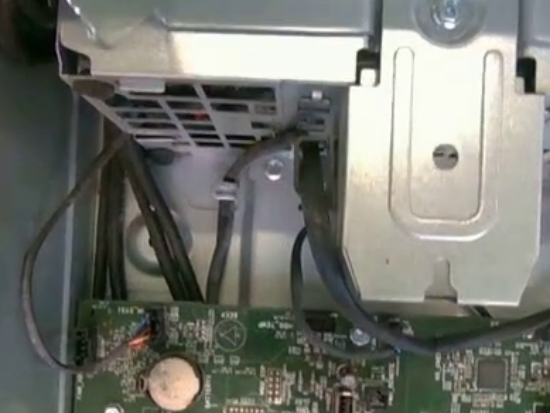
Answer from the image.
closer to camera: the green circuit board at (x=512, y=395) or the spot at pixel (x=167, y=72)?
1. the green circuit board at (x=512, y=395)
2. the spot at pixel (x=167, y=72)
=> 2.
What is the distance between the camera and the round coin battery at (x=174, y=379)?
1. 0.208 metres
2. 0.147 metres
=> 1.
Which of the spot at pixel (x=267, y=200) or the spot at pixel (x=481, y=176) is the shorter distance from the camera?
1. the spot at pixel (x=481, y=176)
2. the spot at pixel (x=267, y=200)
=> 1.
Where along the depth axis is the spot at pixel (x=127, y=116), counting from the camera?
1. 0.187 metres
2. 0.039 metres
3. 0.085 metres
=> 1.
